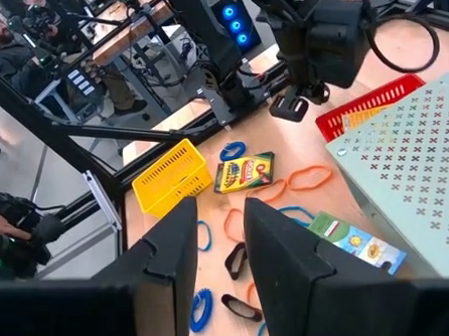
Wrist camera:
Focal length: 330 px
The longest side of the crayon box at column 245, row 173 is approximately 12cm.
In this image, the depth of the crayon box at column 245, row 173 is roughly 60cm.
